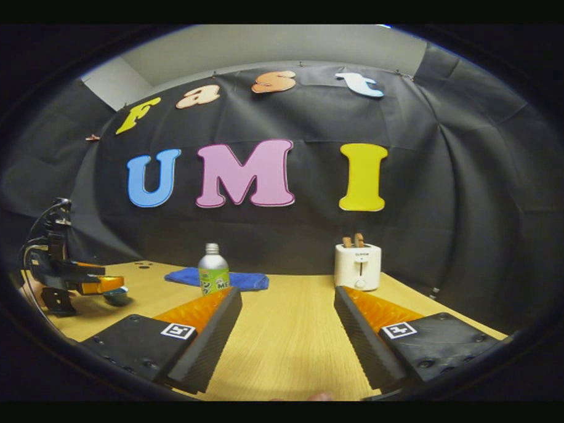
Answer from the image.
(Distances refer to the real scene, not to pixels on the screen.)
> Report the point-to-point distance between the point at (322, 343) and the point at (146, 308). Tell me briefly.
Around 37.4 cm.
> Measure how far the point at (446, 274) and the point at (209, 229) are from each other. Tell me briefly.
I get 97.3 cm.
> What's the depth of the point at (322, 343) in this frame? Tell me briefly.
Its depth is about 22.9 cm.
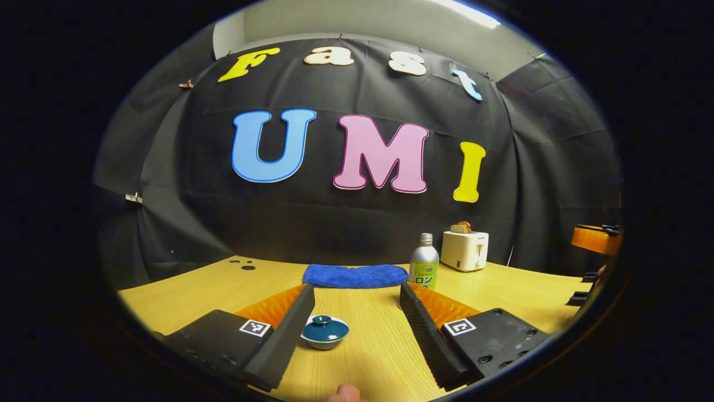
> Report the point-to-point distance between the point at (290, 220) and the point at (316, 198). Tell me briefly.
Around 13.4 cm.
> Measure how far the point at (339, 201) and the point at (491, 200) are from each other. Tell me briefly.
I get 69.3 cm.
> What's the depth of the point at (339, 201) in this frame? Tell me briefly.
Its depth is about 63.4 cm.
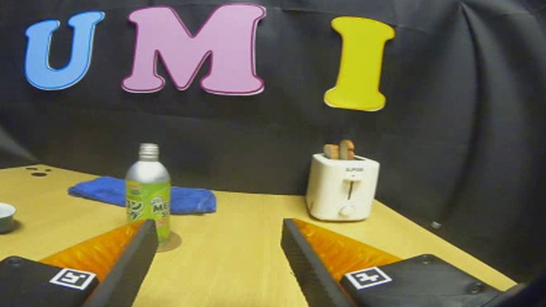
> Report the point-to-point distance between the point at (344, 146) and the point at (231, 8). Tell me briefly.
Around 45.1 cm.
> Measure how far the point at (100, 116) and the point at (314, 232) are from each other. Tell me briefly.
I get 64.6 cm.
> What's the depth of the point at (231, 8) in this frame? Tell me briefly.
Its depth is about 51.9 cm.
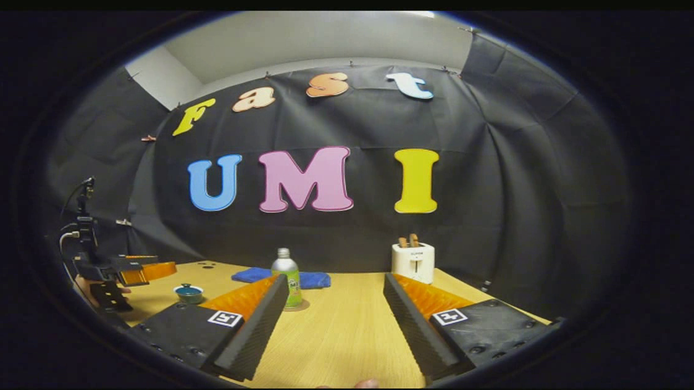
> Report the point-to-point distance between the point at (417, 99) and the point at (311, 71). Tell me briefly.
Around 50.4 cm.
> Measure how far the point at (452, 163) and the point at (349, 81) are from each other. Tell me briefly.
I get 57.4 cm.
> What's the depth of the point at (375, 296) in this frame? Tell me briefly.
Its depth is about 44.8 cm.
